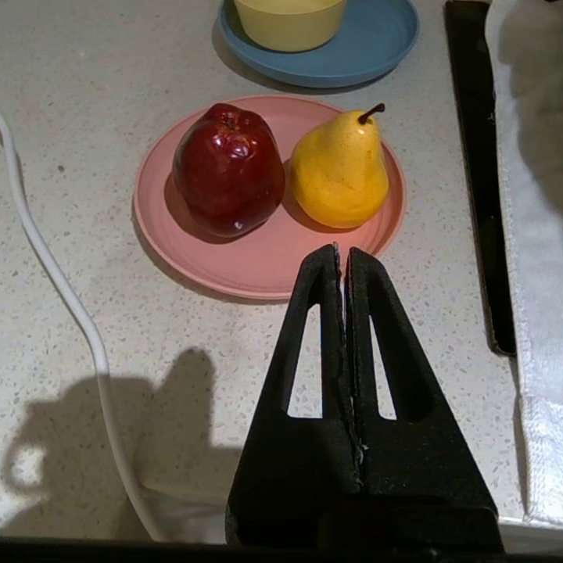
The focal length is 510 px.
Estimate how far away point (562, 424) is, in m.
0.310
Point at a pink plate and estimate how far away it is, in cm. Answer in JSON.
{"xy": [245, 267], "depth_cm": 36.3}
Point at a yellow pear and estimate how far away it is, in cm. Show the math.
Position in the image: (335, 169)
Edges: (336, 117), (342, 227)
Apparent size = sqrt((342 - 336)^2 + (227 - 117)^2) = 110 px
Actual size: about 7.7 cm
Distance = focal length * actual size / apparent size = 510 * 7.7 / 110 = 35.7 cm
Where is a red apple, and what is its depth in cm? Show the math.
Position in the image: (227, 161)
Edges: (200, 117), (259, 224)
Apparent size = sqrt((259 - 200)^2 + (224 - 117)^2) = 122 px
Actual size: about 7.9 cm
Distance = focal length * actual size / apparent size = 510 * 7.9 / 122 = 33.0 cm
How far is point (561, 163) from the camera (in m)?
0.424
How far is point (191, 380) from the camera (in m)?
0.321
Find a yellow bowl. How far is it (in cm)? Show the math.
Position in the image: (290, 26)
Edges: (242, 26), (339, 26)
Apparent size = 339 - 242 = 97 px
Actual size: about 9.3 cm
Distance = focal length * actual size / apparent size = 510 * 9.3 / 97 = 48.9 cm
